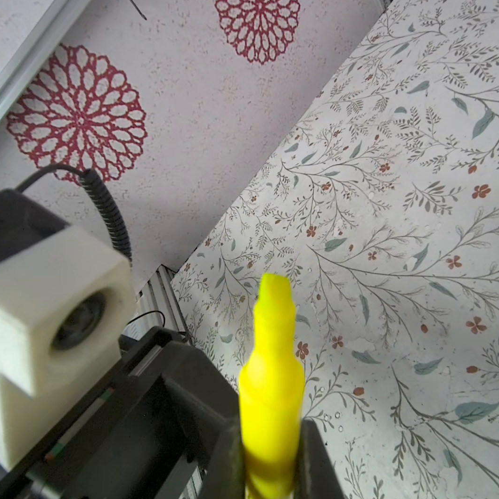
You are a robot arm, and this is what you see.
1. Lateral offset, tool tip to the yellow pen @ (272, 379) in millimeters?
right by 1 mm
